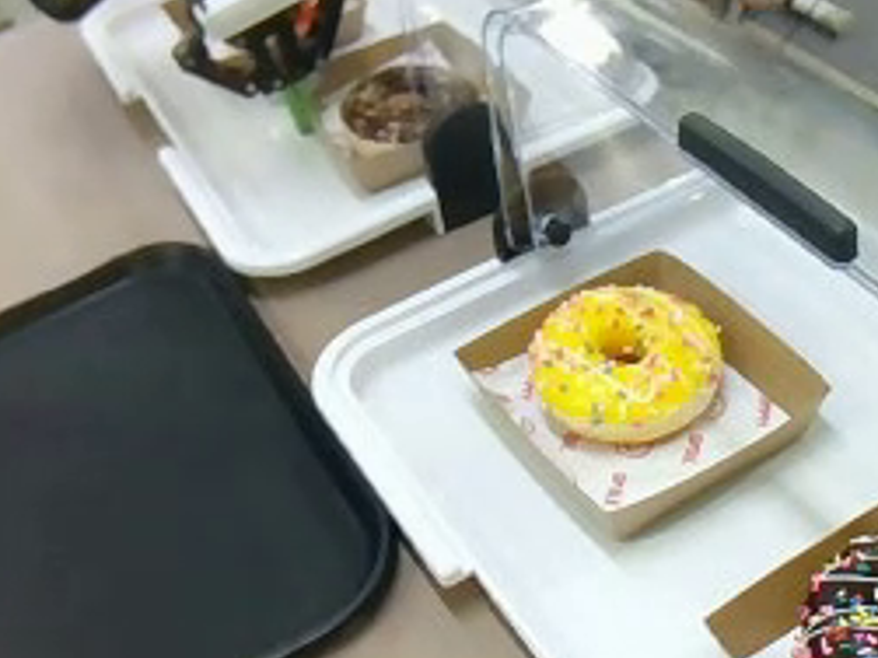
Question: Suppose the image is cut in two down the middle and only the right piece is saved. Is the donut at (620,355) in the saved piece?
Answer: yes

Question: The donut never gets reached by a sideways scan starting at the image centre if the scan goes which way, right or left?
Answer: left

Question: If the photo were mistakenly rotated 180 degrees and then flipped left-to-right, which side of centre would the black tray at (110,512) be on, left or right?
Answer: left

